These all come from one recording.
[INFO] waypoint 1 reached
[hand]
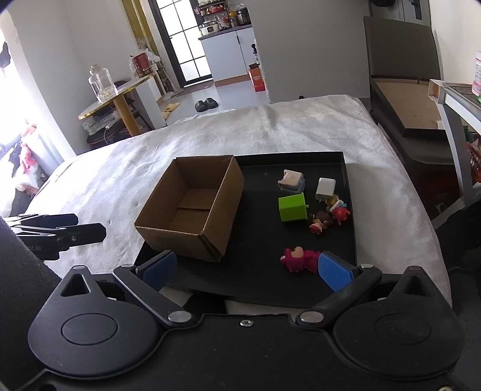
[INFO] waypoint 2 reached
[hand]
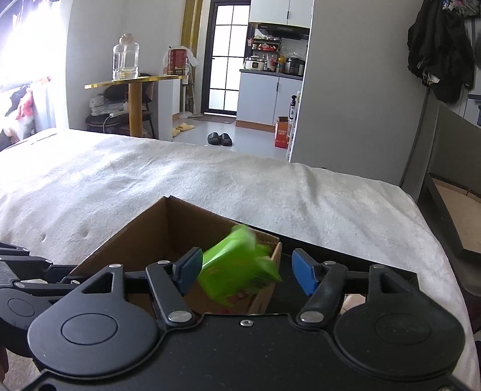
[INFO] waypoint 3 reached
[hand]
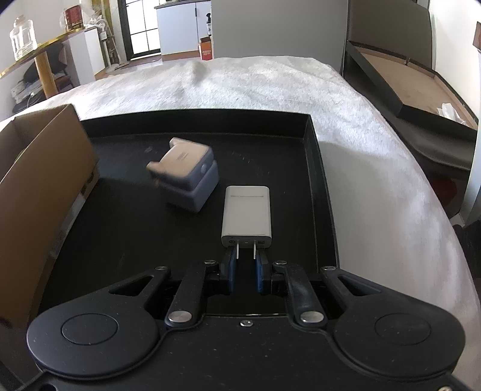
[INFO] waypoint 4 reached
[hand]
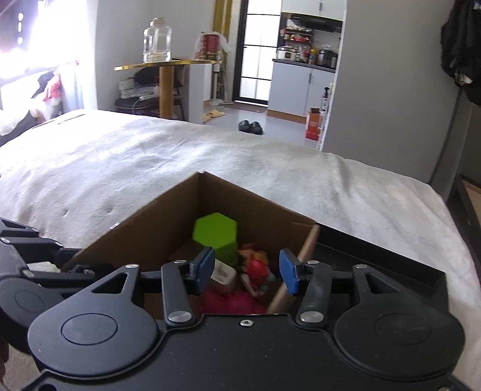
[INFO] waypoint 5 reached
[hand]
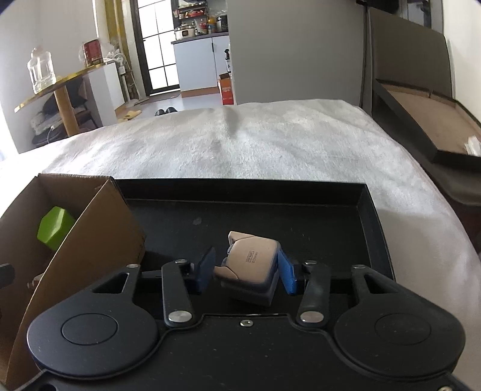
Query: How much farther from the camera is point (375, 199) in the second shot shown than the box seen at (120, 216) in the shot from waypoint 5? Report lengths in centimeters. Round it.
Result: 34 centimetres.
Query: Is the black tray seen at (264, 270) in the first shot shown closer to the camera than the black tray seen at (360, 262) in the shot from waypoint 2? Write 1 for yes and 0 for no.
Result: 0
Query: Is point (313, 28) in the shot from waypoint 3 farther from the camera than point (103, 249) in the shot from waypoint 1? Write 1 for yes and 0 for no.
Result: 1
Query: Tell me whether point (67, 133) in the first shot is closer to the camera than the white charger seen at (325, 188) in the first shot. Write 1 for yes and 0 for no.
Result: 0
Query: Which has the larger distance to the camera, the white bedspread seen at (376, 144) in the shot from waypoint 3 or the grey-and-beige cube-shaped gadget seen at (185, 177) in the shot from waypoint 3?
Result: The white bedspread.
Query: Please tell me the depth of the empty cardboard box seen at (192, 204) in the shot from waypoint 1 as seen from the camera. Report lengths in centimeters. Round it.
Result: 47 centimetres.
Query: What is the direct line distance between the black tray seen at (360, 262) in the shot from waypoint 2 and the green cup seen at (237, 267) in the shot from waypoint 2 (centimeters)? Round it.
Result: 23 centimetres.
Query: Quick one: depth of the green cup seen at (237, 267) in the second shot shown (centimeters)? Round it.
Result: 13 centimetres.
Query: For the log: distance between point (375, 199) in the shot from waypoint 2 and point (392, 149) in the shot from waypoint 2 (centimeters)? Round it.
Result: 108 centimetres.
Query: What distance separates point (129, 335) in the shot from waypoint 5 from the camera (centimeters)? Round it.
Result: 4 centimetres.
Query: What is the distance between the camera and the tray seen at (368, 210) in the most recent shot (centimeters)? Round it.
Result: 19 centimetres.
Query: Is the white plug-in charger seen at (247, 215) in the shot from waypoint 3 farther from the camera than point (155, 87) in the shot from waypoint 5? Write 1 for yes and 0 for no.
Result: 0
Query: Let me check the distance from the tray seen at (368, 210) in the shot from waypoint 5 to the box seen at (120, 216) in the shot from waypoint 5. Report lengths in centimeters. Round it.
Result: 22 centimetres.
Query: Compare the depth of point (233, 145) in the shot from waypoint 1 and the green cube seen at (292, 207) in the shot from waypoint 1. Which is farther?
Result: Point (233, 145) in the shot from waypoint 1.
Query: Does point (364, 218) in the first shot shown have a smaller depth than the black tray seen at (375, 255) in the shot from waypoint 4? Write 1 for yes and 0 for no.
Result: 0
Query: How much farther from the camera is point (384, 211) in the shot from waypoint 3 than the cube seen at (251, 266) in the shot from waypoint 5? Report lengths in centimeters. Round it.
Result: 5 centimetres.
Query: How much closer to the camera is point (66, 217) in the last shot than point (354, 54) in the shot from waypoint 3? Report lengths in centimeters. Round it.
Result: 28 centimetres.
